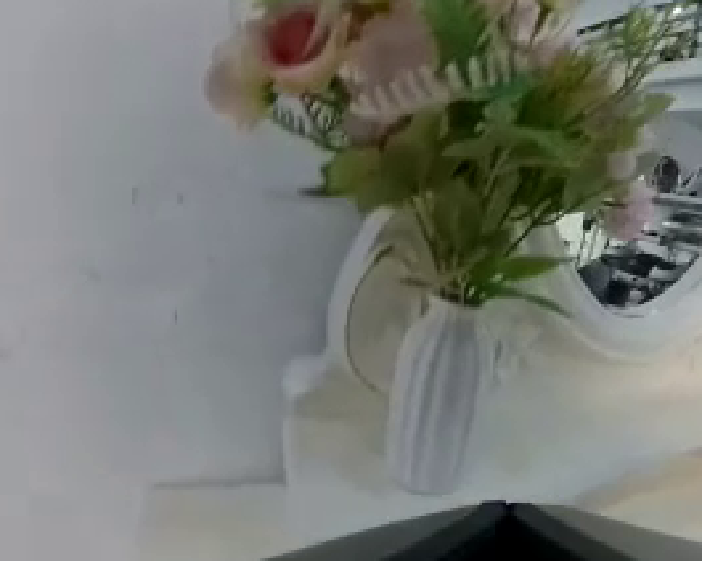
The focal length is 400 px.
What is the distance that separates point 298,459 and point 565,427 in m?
0.243

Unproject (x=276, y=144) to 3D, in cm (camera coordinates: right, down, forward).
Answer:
(-5.8, -10.1, 30.8)

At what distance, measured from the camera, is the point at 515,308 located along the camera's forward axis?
32.2cm

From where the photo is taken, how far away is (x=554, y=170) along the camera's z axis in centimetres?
19.4

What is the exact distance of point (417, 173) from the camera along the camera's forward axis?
15.7 centimetres

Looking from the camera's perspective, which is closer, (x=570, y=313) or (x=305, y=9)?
(x=305, y=9)

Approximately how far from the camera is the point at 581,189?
20.0 centimetres

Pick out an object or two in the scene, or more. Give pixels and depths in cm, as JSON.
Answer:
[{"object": "vase", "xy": [435, 398], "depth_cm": 21.9}]

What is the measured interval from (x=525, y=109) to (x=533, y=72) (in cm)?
2.0

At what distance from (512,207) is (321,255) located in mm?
169

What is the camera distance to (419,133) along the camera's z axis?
0.143 meters

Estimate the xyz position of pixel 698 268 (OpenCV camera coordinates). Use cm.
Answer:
(47.1, -2.7, 41.4)

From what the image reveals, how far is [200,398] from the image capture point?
34.3cm

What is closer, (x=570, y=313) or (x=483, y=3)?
(x=483, y=3)

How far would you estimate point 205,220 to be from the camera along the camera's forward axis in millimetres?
315

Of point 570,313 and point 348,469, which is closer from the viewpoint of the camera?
point 348,469

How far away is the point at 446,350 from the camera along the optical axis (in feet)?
0.705

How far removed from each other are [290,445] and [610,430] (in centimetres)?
29.9
